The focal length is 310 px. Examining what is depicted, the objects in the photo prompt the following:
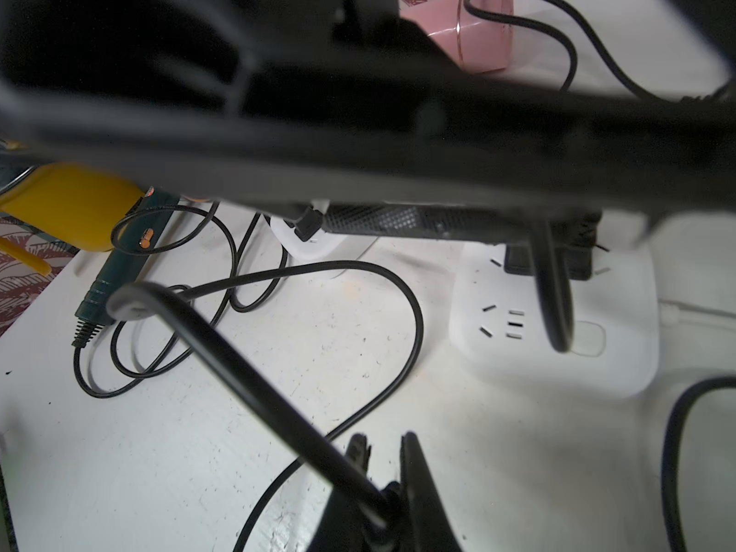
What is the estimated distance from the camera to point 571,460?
0.15m

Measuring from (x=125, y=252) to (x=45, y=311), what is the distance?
0.21m

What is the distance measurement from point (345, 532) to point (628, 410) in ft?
0.54

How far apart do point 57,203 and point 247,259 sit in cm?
26.3

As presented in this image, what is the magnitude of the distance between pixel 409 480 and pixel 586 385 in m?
0.11

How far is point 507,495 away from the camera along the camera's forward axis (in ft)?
0.51

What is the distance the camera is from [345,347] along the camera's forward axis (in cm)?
23.4

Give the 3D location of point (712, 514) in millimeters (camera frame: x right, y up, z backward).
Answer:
(145, -94, -124)

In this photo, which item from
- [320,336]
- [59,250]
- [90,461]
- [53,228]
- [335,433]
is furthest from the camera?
[59,250]

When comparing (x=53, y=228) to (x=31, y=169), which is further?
(x=53, y=228)

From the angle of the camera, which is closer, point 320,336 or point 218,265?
point 320,336

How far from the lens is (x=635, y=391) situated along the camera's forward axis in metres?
0.13

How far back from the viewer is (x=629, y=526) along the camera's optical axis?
5.22 inches

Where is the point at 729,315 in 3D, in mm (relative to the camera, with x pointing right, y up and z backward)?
(186, -19, -150)

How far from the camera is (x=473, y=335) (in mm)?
170

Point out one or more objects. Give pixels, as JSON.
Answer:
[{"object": "thin black cord", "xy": [250, 368]}]

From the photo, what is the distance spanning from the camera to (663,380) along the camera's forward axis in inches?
5.90

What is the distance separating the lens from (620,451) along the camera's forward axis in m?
0.14
